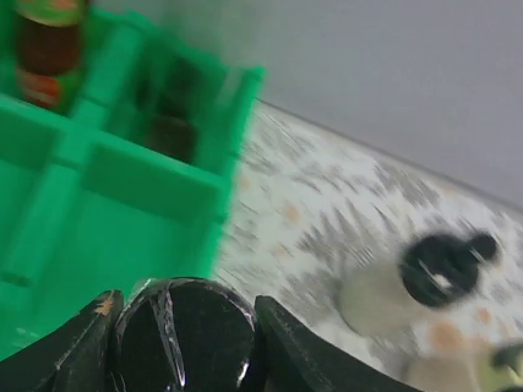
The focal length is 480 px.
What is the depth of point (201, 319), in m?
0.123
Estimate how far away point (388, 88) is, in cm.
48.1
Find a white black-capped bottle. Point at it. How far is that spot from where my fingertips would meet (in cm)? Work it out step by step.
Where the fingertips would meet: pixel (188, 306), depth ≈ 14.9 cm
White black-capped bottle: pixel (388, 295), depth ≈ 37.8 cm
Forward = object depth - fingertip depth = 37.8 - 14.9 = 22.9 cm
Right of the fingertips ≈ 15.7 cm
Down from the fingertips ≈ 2.0 cm
Distance = sqrt(forward^2 + right^2 + down^2) = sqrt(22.9^2 + 15.7^2 + 2.0^2) = 27.8 cm
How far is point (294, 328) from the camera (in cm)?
11.2
